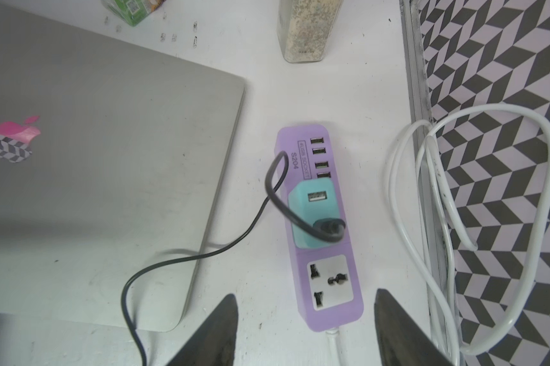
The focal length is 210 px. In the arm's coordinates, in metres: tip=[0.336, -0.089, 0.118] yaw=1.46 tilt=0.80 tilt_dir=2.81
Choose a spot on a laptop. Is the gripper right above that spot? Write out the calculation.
Laptop: at (102, 122)
Spot straight below the gripper: (269, 279)
Error right in the image ≈ -0.154 m
Error up in the image ≈ 0.122 m
Image right, in the arm's axes = (cos(yaw), sin(yaw)) = (cos(1.46), sin(1.46)) = (0.111, 0.994)
Image up, in the arm's axes = (-sin(yaw), cos(yaw)) = (-0.994, 0.111)
Move = error right × image right + error up × image up = -0.154 × (0.111, 0.994) + 0.122 × (-0.994, 0.111) = (-0.138, -0.140) m
New position = tip + move = (0.336, -0.089) + (-0.138, -0.140) = (0.198, -0.229) m
Distance to move = √((-0.138)² + (-0.140)²) = 0.197 m
Lined up (within 0.02 m)? 0.197 ≥ 0.02, so no
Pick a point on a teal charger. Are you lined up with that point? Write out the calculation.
Teal charger: at (314, 198)
Spot straight below the gripper: (269, 279)
Error right in the image ≈ 0.018 m
Error up in the image ≈ 0.052 m
Image right, in the arm's axes = (cos(yaw), sin(yaw)) = (cos(1.46), sin(1.46)) = (0.111, 0.994)
Image up, in the arm's axes = (-sin(yaw), cos(yaw)) = (-0.994, 0.111)
Move = error right × image right + error up × image up = 0.018 × (0.111, 0.994) + 0.052 × (-0.994, 0.111) = (-0.050, 0.024) m
New position = tip + move = (0.336, -0.089) + (-0.050, 0.024) = (0.286, -0.065) m
Distance to move = √((-0.050)² + 0.024²) = 0.055 m
Lined up (within 0.02 m)? 0.055 ≥ 0.02, so no
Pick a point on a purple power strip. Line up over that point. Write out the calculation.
Purple power strip: at (295, 137)
Spot straight below the gripper: (269, 279)
Error right in the image ≈ 0.015 m
Error up in the image ≈ 0.116 m
Image right, in the arm's axes = (cos(yaw), sin(yaw)) = (cos(1.46), sin(1.46)) = (0.111, 0.994)
Image up, in the arm's axes = (-sin(yaw), cos(yaw)) = (-0.994, 0.111)
Move = error right × image right + error up × image up = 0.015 × (0.111, 0.994) + 0.116 × (-0.994, 0.111) = (-0.114, 0.028) m
New position = tip + move = (0.336, -0.089) + (-0.114, 0.028) = (0.222, -0.061) m
Distance to move = √((-0.114)² + 0.028²) = 0.117 m
Lined up to begin with (within 0.02 m)? 0.117 ≥ 0.02, so no
